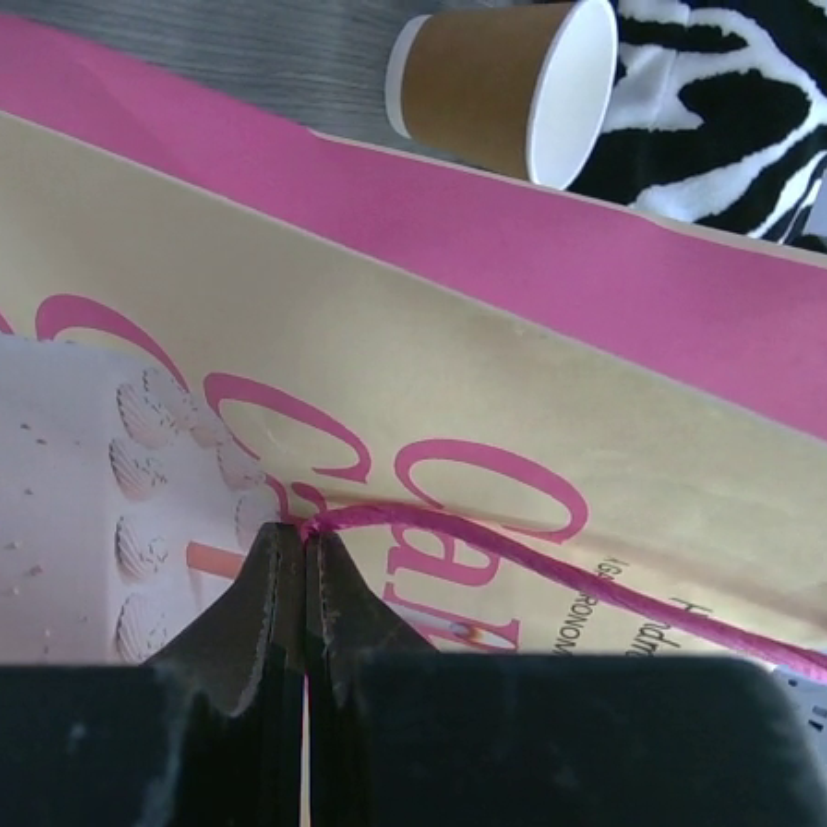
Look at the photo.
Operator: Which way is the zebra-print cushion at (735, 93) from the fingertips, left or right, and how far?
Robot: It's 25.2 cm right.
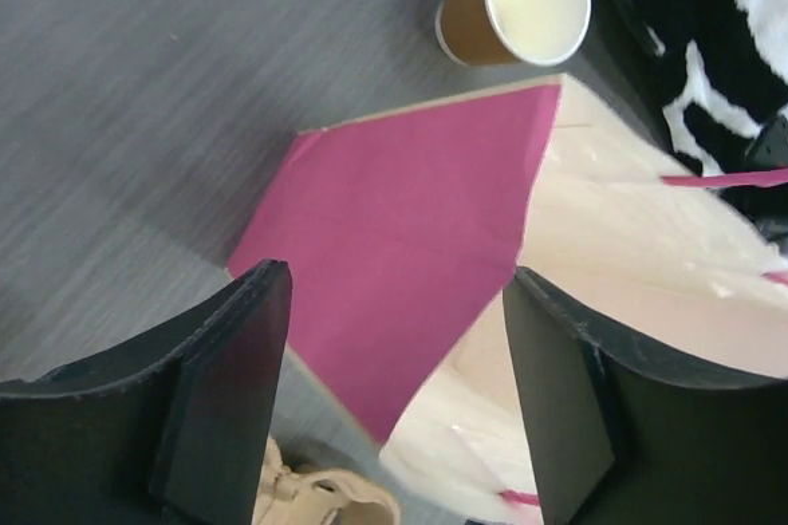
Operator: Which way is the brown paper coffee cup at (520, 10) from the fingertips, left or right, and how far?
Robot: It's 9.4 cm right.
